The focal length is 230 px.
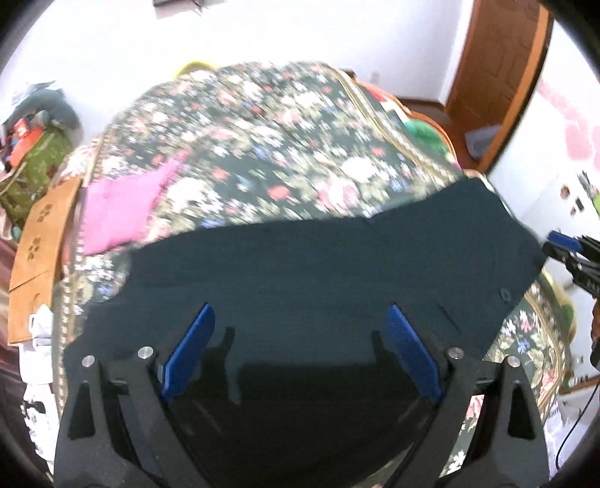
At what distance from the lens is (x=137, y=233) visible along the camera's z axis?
0.33 m

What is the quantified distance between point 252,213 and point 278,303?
0.473ft

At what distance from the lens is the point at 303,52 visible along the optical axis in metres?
1.11

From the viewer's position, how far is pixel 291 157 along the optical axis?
32.8 cm

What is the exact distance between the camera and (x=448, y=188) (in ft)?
0.89

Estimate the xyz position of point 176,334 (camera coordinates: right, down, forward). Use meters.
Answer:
(-0.051, 0.038, 0.078)

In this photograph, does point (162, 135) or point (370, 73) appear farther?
point (370, 73)

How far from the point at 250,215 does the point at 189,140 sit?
1.165 feet

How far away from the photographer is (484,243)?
21.0cm

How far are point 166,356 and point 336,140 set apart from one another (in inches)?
16.23

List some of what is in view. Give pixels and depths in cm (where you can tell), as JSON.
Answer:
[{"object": "flowered bedspread", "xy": [263, 143], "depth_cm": 33.5}, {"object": "pink cloth", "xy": [116, 210], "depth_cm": 33.1}, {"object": "small button", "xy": [504, 294]}, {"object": "brown board", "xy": [41, 244]}]

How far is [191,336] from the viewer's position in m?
0.08

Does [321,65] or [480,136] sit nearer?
[321,65]

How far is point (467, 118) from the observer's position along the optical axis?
1.41m

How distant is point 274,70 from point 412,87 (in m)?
1.71

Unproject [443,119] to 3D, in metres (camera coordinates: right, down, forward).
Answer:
(1.299, -1.113, 1.576)

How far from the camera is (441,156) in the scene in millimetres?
327

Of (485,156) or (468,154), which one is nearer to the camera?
(485,156)
